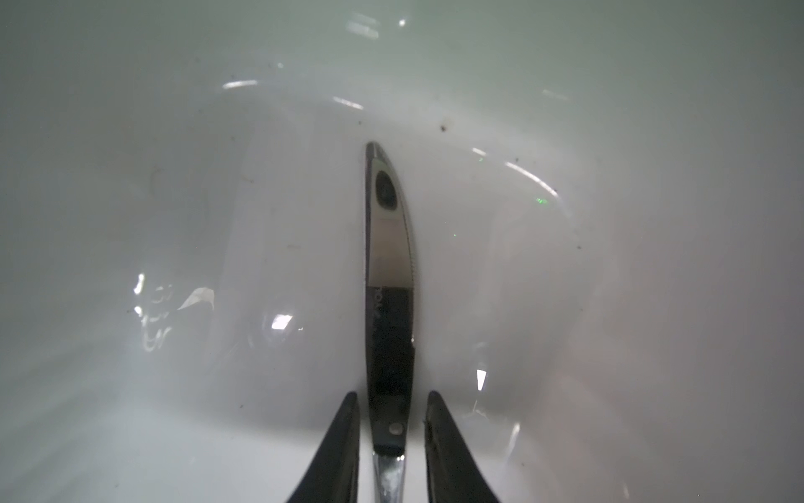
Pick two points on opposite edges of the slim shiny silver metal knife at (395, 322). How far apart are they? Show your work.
True size ≈ 1.3 cm
Opposite edges: (366, 322), (412, 322)
Size in pixels = 412 - 366 = 46 px
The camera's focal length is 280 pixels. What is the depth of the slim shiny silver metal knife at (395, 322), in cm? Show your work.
Distance = focal length × true size / size in pixels = 280 × 1.3 / 46 = 7.9 cm
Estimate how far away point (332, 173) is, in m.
0.08
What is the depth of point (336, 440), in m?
0.07
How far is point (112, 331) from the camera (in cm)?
8.4
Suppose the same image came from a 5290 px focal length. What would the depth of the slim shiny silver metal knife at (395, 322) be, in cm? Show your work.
Distance = focal length × true size / size in pixels = 5290 × 1.3 / 46 = 149.5 cm
